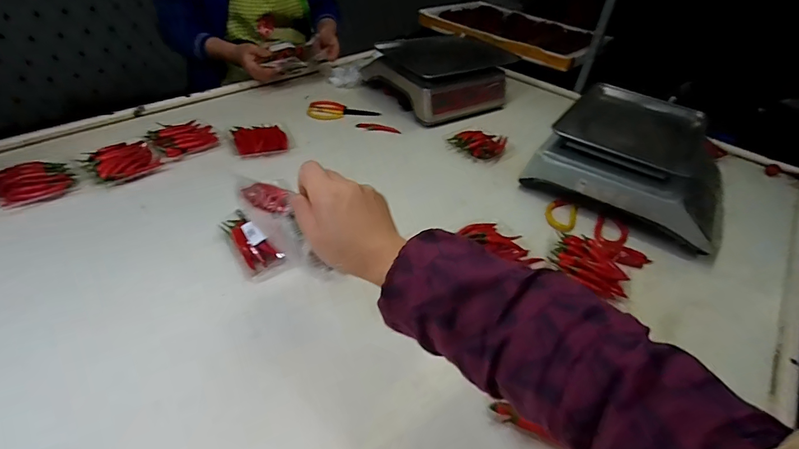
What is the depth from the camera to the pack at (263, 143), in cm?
83.9
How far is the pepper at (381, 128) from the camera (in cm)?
95.9
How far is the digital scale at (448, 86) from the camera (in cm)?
109.1
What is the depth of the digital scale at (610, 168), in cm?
81.5
